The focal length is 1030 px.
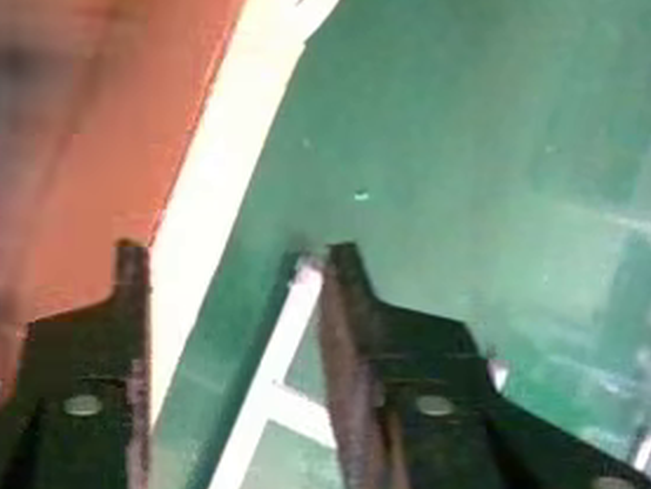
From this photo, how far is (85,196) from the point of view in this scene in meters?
0.35

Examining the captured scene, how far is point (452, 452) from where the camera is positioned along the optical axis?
0.338 ft

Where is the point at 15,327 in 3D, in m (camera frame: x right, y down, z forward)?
(-0.110, 0.030, 0.351)

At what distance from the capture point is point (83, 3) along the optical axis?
34.1 cm

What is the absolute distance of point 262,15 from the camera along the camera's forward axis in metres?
0.36

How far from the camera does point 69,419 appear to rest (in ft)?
0.34

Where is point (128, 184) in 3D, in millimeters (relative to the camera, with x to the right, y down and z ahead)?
(-67, -20, 341)

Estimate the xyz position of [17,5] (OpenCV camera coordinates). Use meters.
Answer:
(-0.099, -0.076, 0.318)

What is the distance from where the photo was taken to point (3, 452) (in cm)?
10.0

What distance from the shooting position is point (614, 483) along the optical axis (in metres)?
0.10

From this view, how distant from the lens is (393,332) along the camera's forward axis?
0.407ft

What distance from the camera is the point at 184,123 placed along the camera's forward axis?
33.8 centimetres
